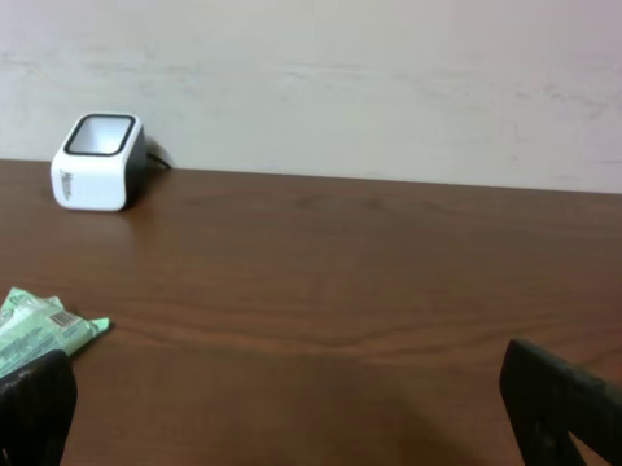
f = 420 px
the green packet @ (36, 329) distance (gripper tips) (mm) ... 264
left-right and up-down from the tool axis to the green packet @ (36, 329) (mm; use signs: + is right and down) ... (-171, 114)
